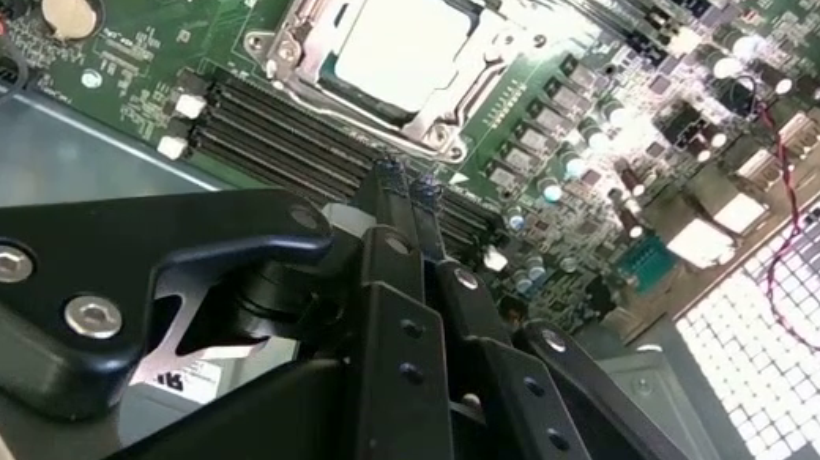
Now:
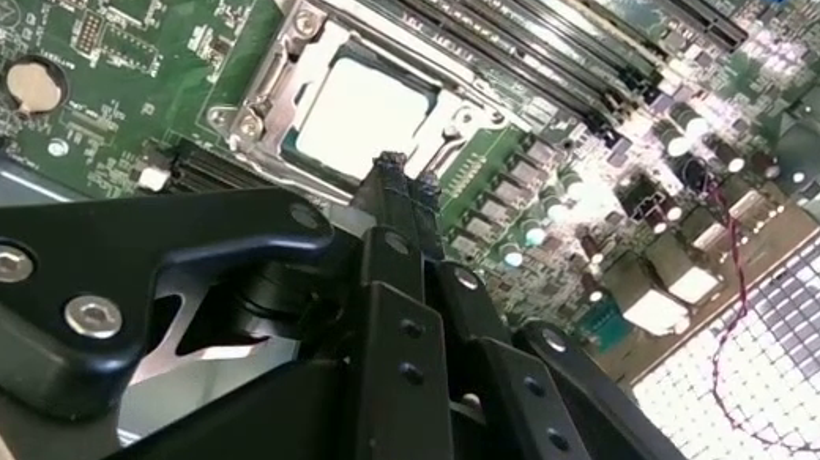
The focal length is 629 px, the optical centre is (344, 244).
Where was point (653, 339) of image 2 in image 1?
[695, 273]
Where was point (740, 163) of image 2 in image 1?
[788, 84]
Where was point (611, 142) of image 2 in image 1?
[656, 61]
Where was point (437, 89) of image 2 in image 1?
[479, 8]
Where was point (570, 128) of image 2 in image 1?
[612, 52]
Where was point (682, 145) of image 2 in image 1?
[728, 66]
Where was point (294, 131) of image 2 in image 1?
[332, 56]
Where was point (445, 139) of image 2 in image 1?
[486, 63]
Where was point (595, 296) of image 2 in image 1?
[635, 233]
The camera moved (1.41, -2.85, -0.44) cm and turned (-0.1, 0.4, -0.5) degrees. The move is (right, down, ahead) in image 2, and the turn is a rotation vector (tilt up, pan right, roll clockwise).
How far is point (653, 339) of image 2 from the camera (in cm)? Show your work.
In image 1: (695, 273)
Lens distortion: small
Without the rotation = (695, 273) rotated by (0.1, -0.4, 0.5) degrees = (689, 275)
Disparity in y = 275 - 339 = -64 px
Pixels from centre = 275 - 244 = 31 px
Depth = (focal length * move down - pixels from centre * move ahead) / disparity = (629 * (-2.85) - 31 * (-0.44)) / (-64) = (-1792.65 - (-13.64)) / (-64) = -1779.01 / (-64) = 27.8 cm
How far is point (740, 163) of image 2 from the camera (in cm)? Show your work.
In image 1: (788, 84)
Lens distortion: small
Without the rotation = (788, 84) rotated by (0.1, -0.4, 0.5) degrees = (783, 87)
Disparity in y = 87 - 163 = -76 px
Pixels from centre = 87 - 244 = -157 px
Depth = (focal length * move down - pixels from centre * move ahead) / disparity = (629 * (-2.85) - (-157) * (-0.44)) / (-76) = (-1792.65 - 69.08) / (-76) = -1861.73 / (-76) = 24.5 cm
